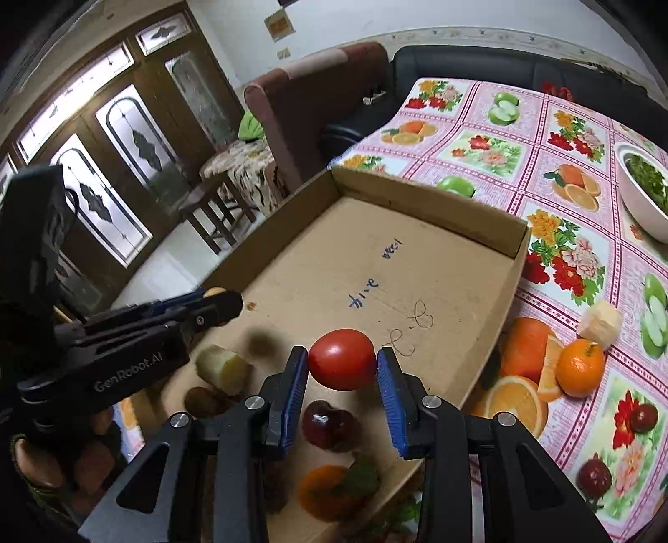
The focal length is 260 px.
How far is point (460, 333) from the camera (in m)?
0.155
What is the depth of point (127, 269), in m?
2.190
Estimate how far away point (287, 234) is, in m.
0.252
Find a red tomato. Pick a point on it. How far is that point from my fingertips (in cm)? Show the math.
Where the fingertips would meet: at (342, 358), depth ~ 12.9 cm
Red tomato: at (342, 359), depth ~ 11.7 cm
Ahead = object depth - fingertip depth = 11.7 - 12.9 = -1.2 cm
Right of the fingertips ~ 0.0 cm
Down from the fingertips ~ -0.3 cm
Straight-line distance = sqrt(ahead**2 + right**2 + down**2) = sqrt((-1.2)**2 + 0.0**2 + (-0.3)**2) = 1.2 cm
